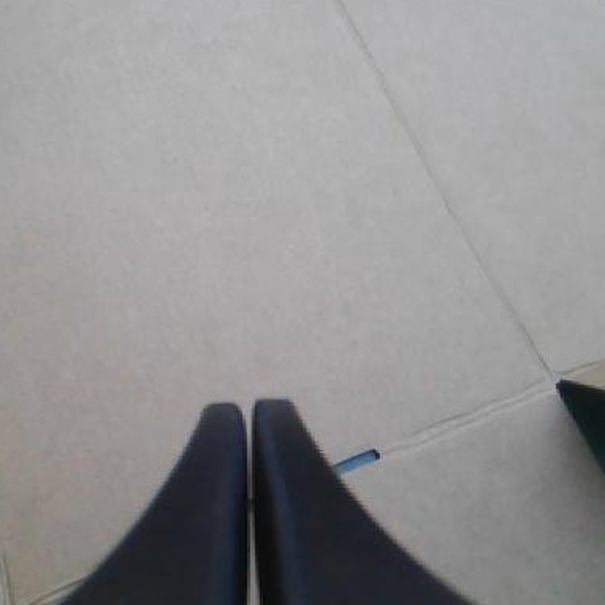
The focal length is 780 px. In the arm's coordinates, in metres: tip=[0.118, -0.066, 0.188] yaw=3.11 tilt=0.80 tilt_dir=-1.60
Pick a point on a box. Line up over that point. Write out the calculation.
Box: at (186, 151)
Spot straight below the gripper: (252, 538)
Gap right in the picture: about -0.021 m
Gap up in the picture: about 0.137 m
Picture right, in the arm's axes = (cos(yaw), sin(yaw)) = (cos(3.11), sin(3.11)) = (-1.000, 0.032)
Picture up, in the arm's axes = (-sin(yaw), cos(yaw)) = (-0.032, -1.000)
Move = gap right * picture right + gap up * picture up = -0.021 * (-1.000, 0.032) + 0.137 * (-0.032, -1.000) = (0.017, -0.138) m
Goal = tip + move = (0.118, -0.066) + (0.017, -0.138) = (0.135, -0.204) m
Length of the move = sqrt(0.017^2 + (-0.138)^2) = 0.139 m
Lined up already (within 0.02 m)? 0.139 >= 0.02, so no
